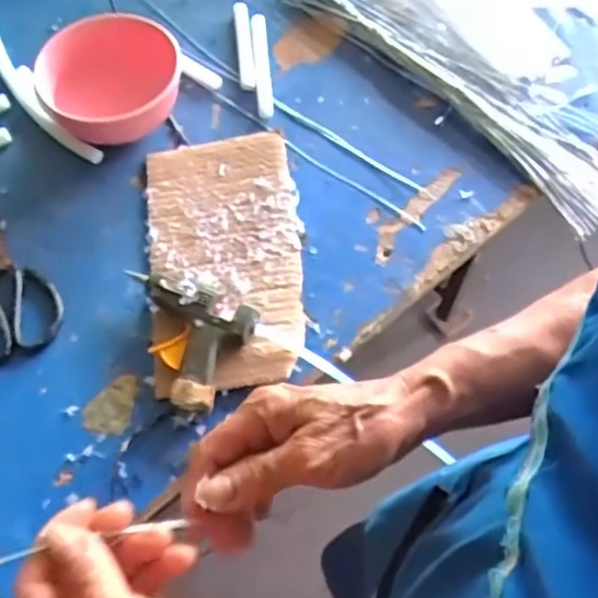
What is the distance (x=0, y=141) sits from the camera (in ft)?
2.397

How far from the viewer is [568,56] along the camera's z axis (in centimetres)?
77.7

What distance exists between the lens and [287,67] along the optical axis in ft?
2.596

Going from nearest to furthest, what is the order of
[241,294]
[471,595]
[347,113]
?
[471,595], [241,294], [347,113]

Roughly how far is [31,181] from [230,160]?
21.2 cm

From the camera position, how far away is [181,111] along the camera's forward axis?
762mm

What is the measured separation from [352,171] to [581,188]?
0.231 m

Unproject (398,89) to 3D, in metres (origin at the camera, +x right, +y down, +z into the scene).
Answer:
(0.112, -0.239, 0.783)

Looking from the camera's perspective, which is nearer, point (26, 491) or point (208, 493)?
point (208, 493)

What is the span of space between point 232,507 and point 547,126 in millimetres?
575

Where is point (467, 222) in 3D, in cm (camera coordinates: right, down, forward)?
(16.8, -7.7, 69.9)

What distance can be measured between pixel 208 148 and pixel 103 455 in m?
0.330

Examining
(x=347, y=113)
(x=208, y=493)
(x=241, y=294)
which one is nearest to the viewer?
(x=208, y=493)

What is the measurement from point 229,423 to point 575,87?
0.612 m

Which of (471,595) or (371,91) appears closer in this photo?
(471,595)

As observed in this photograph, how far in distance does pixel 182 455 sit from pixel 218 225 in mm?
229

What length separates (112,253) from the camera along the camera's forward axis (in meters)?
0.670

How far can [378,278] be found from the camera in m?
0.669

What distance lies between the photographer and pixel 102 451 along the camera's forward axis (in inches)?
23.16

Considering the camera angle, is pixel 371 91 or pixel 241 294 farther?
pixel 371 91

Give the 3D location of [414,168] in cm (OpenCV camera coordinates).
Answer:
(12.1, -13.8, 72.5)

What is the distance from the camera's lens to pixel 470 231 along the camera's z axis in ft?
2.285

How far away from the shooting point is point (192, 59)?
2.555 feet
